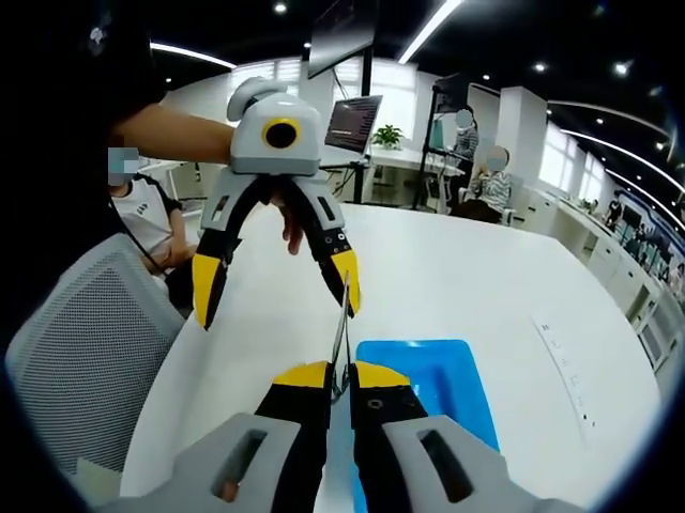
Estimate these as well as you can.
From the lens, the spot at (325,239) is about 175 mm away.
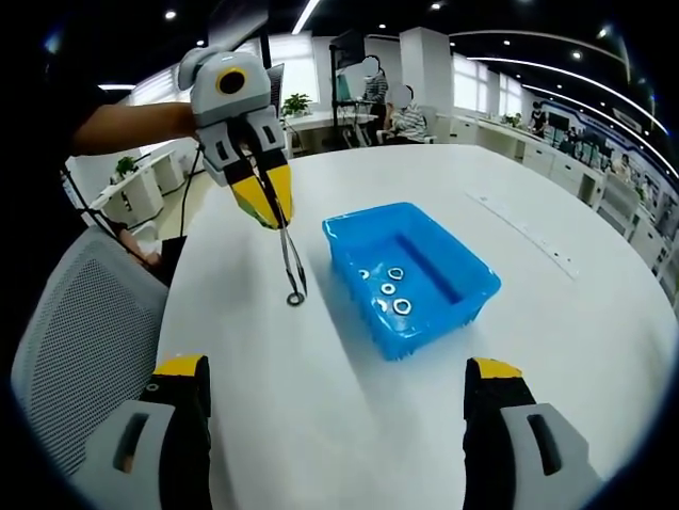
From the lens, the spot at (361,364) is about 176 mm away.
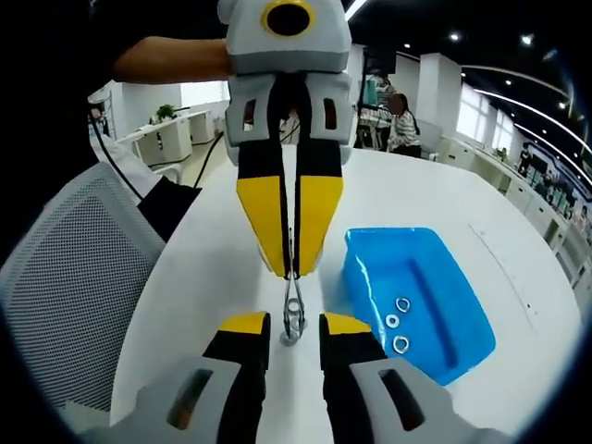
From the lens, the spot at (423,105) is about 2784 mm away.
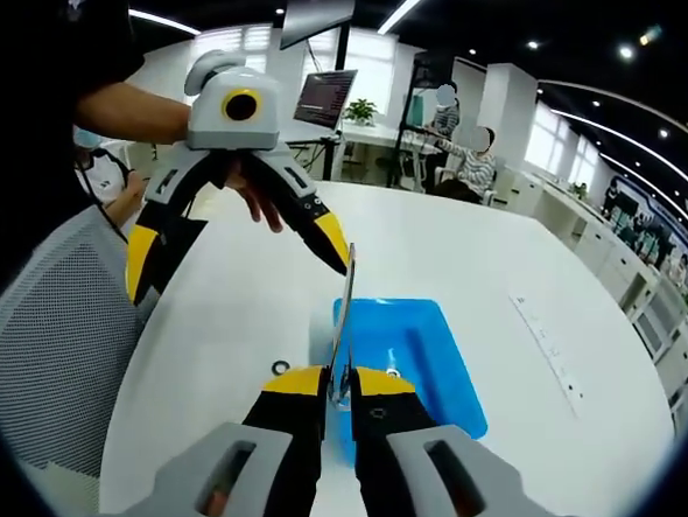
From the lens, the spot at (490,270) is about 450 mm away.
